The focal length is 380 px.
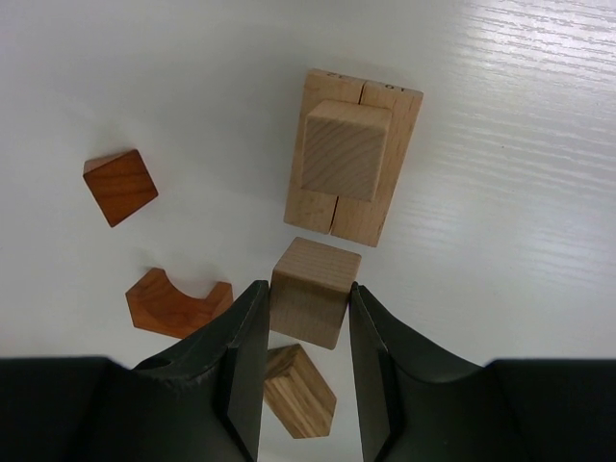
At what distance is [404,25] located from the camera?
0.499 feet

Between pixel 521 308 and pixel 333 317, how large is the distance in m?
0.12

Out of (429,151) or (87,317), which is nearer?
(429,151)

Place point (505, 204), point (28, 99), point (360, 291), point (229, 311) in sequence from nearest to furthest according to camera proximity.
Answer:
1. point (229, 311)
2. point (360, 291)
3. point (505, 204)
4. point (28, 99)

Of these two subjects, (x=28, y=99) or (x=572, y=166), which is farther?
(x=28, y=99)

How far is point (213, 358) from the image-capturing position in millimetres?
75

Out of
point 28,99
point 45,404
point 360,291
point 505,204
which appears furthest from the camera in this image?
point 28,99

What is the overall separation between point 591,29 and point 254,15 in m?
0.13

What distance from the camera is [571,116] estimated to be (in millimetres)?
153

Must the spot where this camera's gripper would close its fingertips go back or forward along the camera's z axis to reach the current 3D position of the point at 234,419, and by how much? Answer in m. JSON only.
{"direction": "back", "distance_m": 0.070}

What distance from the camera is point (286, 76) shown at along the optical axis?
0.17 meters

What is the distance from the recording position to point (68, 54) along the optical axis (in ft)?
0.64

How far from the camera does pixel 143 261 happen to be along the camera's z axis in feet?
0.85

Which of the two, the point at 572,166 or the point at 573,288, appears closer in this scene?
the point at 572,166

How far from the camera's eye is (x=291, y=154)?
0.632 ft

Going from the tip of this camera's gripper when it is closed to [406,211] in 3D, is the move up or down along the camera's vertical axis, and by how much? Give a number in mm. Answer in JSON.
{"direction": "up", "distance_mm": 34}

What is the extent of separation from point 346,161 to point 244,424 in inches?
3.68

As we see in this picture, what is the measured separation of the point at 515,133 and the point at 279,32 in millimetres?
111

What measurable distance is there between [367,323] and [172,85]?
0.16 metres

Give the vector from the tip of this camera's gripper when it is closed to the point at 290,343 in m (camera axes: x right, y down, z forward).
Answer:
(-0.014, 0.053, 0.114)

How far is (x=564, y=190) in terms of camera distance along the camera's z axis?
0.551 ft

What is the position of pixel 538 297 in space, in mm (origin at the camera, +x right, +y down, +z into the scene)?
(118, 33, 197)

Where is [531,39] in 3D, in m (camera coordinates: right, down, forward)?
(0.083, -0.075, 0.144)

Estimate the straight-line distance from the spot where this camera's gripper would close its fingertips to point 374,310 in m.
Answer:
0.04

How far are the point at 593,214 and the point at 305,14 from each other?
0.15 metres

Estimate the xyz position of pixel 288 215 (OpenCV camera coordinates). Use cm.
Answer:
(-1.4, -1.1, 19.5)

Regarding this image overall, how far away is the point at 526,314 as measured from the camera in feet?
0.67
